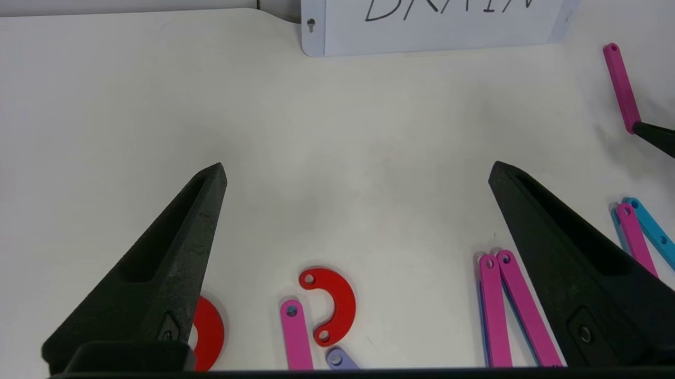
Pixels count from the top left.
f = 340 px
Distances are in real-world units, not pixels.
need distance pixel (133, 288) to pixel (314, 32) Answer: 0.342 m
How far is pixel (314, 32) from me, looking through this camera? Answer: 0.359 m
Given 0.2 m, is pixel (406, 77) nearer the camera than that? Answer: no
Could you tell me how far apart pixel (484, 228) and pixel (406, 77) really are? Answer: 0.190 m
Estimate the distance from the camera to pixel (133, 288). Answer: 0.072 m
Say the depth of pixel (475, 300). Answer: 0.336 m
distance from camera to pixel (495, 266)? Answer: 0.337 m
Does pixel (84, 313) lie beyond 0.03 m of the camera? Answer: yes
